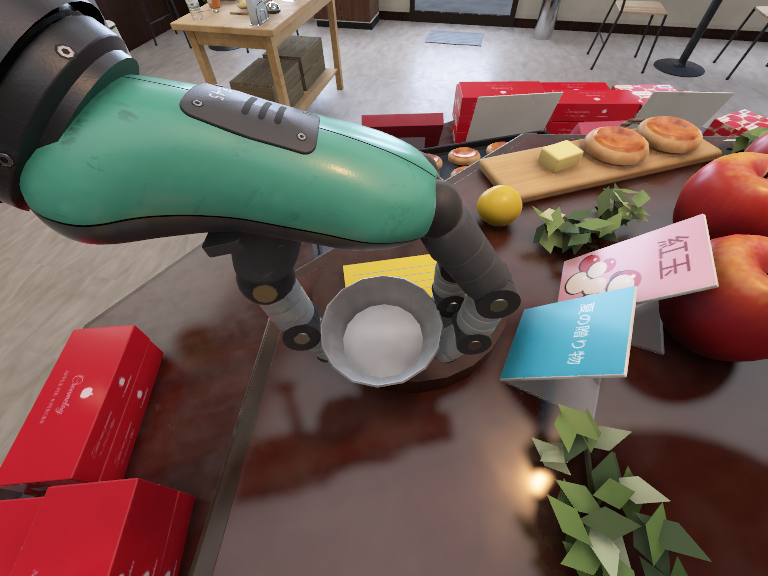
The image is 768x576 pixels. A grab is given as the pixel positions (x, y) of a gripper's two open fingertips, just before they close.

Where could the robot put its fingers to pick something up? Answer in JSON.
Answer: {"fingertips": [[526, 242], [604, 236]]}

